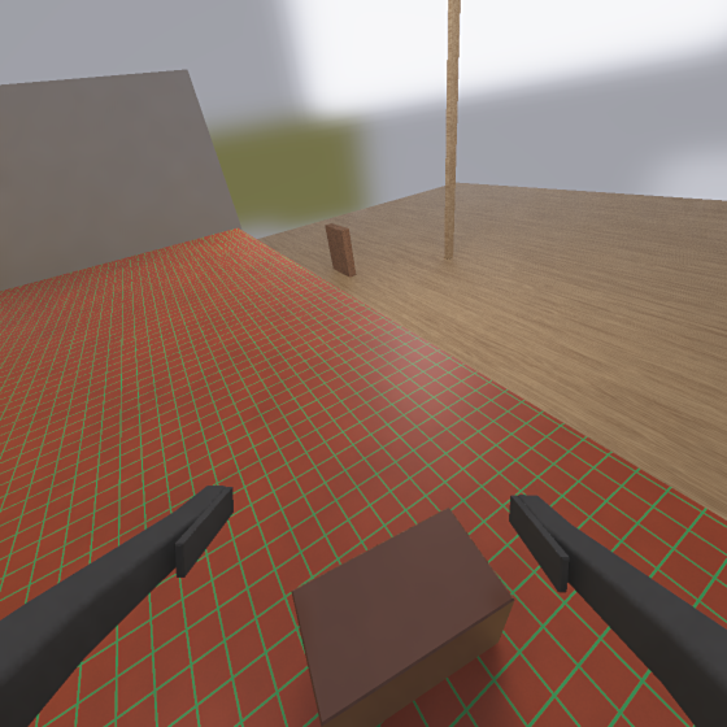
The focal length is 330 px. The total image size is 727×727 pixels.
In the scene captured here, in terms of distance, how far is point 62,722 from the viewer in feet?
0.549

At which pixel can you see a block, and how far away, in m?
[397,621], 0.132 m

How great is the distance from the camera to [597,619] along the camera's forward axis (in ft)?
0.561

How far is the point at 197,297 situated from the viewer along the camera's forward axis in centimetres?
61.6

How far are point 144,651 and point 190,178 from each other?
1.097 meters

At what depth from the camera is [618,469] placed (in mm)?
235

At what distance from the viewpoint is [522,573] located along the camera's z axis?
19.2 centimetres

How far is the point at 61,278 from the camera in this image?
2.819 feet

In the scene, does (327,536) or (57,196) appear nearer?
(327,536)

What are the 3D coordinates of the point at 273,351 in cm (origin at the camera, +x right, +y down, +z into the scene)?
(-11.8, -1.6, 42.8)

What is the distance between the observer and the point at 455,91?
2.081 m

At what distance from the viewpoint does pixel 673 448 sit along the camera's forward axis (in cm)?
109.5

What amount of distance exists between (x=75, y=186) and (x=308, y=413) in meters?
0.980

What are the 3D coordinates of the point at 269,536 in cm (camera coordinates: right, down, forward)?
(-6.6, 12.2, 23.0)

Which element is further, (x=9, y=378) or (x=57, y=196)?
(x=57, y=196)

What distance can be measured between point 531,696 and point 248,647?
0.146 metres

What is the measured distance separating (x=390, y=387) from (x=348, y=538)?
6.10 inches

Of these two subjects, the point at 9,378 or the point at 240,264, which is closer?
the point at 9,378
